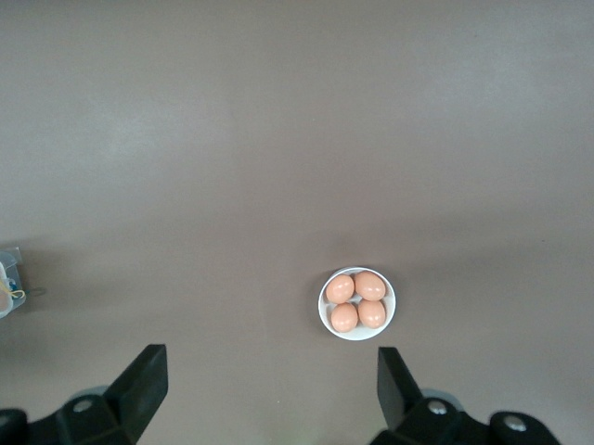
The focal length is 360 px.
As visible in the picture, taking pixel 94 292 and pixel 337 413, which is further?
pixel 337 413

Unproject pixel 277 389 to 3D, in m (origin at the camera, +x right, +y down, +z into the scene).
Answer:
(-0.039, 0.290, 0.625)

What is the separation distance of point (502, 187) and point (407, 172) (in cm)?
15.4

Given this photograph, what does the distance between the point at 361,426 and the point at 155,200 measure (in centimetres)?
53.1

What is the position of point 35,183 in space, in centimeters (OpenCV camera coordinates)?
(-41.3, -6.4, 55.7)

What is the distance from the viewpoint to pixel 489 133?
546mm

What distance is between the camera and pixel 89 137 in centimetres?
54.5

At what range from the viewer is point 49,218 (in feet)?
1.86

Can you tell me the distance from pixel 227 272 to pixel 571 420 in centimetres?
66.5

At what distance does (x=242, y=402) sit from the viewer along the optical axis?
0.63 m

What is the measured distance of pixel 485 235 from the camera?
576mm

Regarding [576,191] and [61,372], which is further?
[61,372]

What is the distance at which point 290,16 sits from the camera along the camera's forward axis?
0.52 metres

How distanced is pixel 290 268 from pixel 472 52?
42.7 cm

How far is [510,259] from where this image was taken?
58.3 centimetres

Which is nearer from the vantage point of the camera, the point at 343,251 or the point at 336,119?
the point at 336,119

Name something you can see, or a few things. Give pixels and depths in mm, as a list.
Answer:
- white bowl (357, 302): 567 mm

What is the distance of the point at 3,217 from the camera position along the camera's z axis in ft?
1.86
